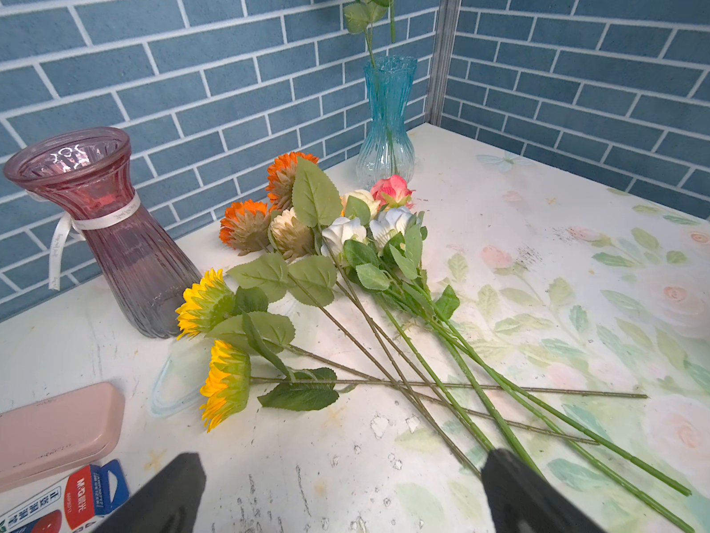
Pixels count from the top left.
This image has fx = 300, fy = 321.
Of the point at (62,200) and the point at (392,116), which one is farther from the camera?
the point at (392,116)
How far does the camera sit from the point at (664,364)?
13.6 inches
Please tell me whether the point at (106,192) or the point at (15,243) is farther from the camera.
the point at (15,243)
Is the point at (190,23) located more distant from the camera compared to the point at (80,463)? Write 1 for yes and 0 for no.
1
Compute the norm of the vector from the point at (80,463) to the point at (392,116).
22.5 inches
